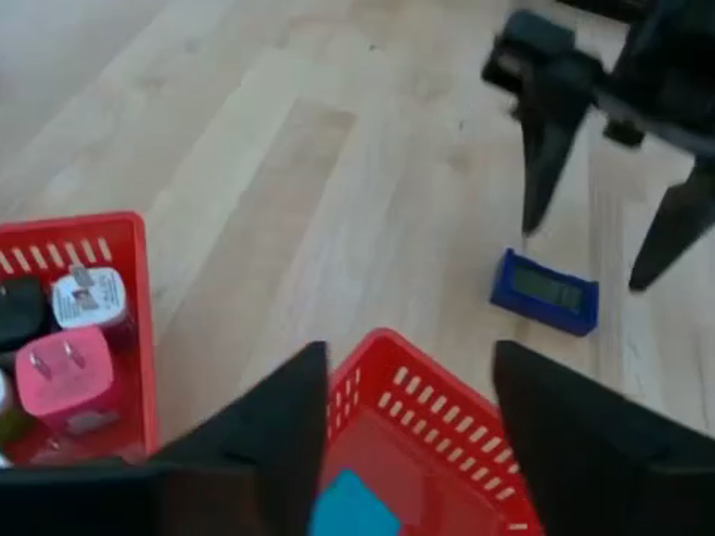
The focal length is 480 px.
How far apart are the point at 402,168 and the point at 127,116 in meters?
0.196

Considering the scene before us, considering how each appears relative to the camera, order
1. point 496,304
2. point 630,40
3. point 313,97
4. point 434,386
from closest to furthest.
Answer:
point 434,386 < point 630,40 < point 496,304 < point 313,97

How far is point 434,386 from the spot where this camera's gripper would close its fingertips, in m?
0.107

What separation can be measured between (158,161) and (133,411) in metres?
0.168

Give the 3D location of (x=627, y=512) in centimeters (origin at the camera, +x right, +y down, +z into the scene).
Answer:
(3.4, 3.1, 5.9)

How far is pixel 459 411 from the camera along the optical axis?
0.211 meters

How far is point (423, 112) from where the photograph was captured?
0.389 m

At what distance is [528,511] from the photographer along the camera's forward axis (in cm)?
21.1

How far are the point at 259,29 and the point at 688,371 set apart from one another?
1.358 feet

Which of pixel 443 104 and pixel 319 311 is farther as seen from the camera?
pixel 443 104

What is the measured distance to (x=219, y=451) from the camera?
6.0 centimetres

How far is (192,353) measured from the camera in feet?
0.824

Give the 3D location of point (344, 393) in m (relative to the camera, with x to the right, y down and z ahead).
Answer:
(-0.005, 0.056, 0.213)

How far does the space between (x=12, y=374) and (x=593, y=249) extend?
345 mm

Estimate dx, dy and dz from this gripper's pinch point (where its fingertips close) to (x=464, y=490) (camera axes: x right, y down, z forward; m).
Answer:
(0.040, 0.088, 0.123)

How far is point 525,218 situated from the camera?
0.244 metres

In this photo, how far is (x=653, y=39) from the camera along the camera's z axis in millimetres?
219

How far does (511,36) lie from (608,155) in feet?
0.706

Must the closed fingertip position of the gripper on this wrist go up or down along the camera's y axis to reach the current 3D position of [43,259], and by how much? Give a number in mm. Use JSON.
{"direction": "up", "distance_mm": 24}

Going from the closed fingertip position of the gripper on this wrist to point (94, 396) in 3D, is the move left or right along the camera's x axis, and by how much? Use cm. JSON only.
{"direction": "left", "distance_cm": 11.8}

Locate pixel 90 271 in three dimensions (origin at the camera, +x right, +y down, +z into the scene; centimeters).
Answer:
(-12.5, 0.2, 22.7)

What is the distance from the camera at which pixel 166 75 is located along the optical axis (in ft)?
1.199

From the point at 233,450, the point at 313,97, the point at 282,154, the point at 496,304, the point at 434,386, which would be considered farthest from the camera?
the point at 313,97

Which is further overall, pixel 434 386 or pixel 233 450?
pixel 434 386

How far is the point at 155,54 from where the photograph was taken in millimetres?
376

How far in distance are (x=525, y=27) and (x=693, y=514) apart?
227 mm
